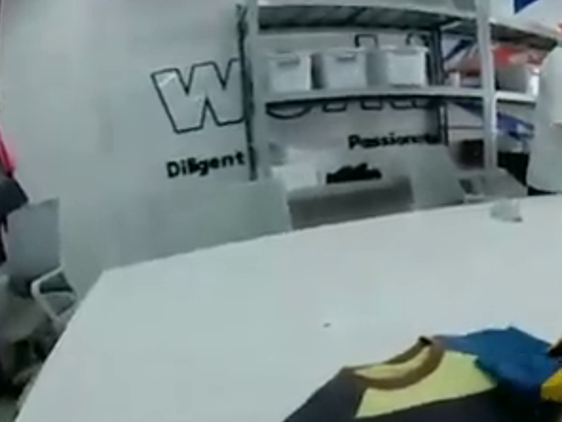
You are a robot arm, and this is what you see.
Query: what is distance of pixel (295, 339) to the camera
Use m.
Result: I'd estimate 0.542 m.
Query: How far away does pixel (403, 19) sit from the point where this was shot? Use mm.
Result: Roughly 2595 mm.
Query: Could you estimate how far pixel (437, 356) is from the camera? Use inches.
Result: Looks like 16.9 in.
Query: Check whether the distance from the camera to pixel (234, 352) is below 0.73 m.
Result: Yes.
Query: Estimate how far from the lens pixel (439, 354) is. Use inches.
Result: The camera is 17.0 in from pixel (439, 354).
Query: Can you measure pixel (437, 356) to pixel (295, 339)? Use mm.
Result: It's about 202 mm.
